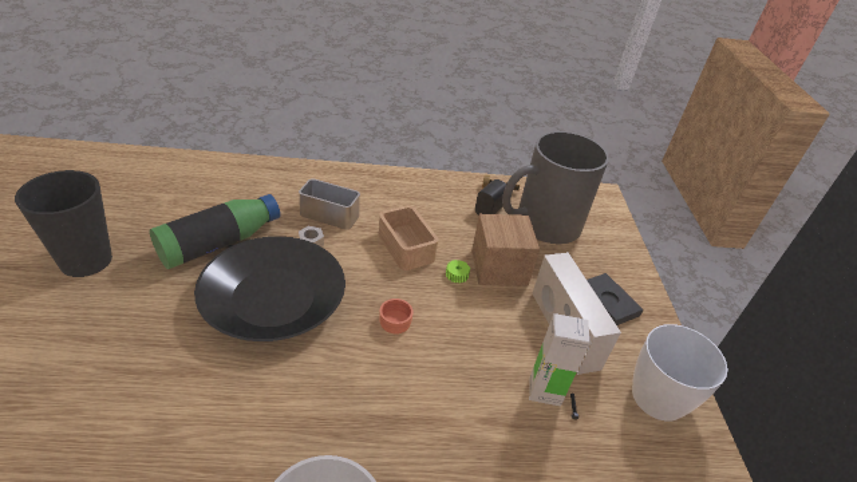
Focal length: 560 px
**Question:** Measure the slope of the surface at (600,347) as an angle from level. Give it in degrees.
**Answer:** 90

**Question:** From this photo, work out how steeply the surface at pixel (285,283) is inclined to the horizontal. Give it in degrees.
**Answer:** 0

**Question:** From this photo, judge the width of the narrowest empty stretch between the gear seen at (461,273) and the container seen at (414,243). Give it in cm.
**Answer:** 1.9

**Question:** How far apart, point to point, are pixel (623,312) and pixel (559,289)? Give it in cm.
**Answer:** 9.0

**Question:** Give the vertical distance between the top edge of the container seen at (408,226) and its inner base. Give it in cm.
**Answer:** 2.6

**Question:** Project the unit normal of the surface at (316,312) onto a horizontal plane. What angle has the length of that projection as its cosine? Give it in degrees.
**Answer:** 59

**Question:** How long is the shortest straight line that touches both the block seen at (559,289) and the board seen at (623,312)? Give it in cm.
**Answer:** 2.7

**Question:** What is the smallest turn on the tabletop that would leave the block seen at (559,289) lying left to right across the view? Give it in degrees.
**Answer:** 74

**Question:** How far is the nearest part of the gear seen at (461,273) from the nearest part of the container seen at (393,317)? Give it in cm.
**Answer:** 6.9

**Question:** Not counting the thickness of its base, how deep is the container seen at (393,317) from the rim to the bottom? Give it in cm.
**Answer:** 1.5

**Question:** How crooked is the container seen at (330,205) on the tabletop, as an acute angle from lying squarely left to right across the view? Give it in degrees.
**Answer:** 18

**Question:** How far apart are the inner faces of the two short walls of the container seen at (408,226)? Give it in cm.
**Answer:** 6.3

